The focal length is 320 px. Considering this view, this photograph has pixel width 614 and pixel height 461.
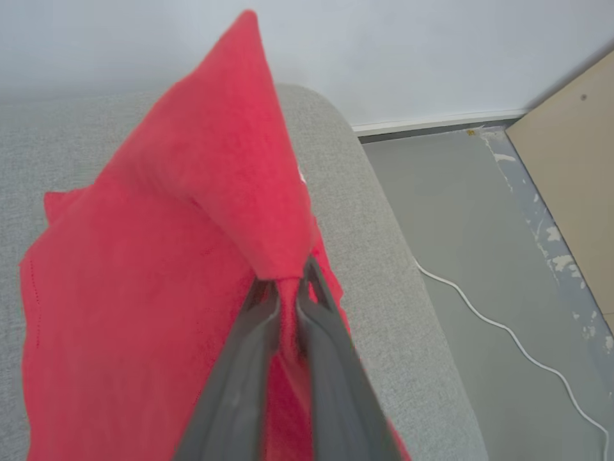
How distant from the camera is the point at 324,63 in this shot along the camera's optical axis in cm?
48.1

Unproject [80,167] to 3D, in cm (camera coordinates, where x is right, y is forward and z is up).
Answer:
(-17.9, 24.5, 5.0)

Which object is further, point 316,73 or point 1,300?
point 316,73

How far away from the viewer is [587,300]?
2.642 feet

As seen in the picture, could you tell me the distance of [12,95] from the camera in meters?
0.357

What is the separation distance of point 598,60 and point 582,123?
13.4 cm

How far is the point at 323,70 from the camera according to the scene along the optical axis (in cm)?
49.5

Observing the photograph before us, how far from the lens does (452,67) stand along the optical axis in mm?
581

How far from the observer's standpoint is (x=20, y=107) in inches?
10.10

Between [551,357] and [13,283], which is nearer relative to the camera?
[13,283]

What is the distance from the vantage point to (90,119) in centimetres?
27.0

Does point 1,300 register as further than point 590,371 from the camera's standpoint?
No

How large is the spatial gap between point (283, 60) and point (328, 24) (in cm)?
7.3

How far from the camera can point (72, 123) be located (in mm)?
263

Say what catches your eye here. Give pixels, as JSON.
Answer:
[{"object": "garment", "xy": [144, 289]}, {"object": "grey floor", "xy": [464, 255]}, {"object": "white cable", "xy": [489, 321]}]

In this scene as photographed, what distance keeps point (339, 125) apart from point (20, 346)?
13.78 inches

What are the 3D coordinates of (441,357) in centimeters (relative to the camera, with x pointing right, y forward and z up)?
(11.8, 27.0, -11.1)

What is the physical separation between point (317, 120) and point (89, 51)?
0.264 m
